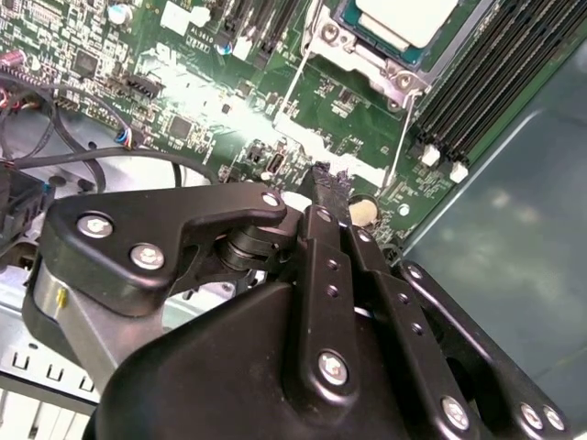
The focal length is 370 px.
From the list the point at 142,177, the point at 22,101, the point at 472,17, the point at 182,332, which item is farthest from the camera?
the point at 142,177

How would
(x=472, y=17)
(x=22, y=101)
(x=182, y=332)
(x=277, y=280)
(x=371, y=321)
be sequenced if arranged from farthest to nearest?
(x=22, y=101) > (x=472, y=17) > (x=277, y=280) > (x=371, y=321) > (x=182, y=332)

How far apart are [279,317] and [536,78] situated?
0.651 feet

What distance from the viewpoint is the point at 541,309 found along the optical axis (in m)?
0.14

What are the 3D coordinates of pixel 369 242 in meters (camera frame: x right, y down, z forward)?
(0.027, 0.009, 0.128)

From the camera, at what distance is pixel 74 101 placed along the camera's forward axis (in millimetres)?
208

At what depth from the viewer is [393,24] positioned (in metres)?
0.17

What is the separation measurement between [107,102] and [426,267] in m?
0.21

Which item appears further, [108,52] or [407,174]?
[407,174]

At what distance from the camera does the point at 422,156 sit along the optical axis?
8.08 inches

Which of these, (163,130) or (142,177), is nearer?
(163,130)

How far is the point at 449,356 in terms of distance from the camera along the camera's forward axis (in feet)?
0.34

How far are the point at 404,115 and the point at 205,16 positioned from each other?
11.5 cm

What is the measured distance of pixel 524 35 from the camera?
180 millimetres

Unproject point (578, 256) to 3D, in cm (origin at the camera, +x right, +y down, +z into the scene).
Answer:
(11.1, 1.5, 13.9)

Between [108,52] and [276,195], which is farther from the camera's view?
[108,52]

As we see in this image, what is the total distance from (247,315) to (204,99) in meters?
0.16

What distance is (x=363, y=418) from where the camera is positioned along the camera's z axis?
6.4cm

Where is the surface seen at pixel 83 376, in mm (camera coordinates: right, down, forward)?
(-120, 91, 207)

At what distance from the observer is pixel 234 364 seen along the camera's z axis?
0.06m

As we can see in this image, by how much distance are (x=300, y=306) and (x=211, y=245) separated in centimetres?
3.7

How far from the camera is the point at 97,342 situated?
64 mm

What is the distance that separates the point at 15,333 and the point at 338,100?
0.21 metres
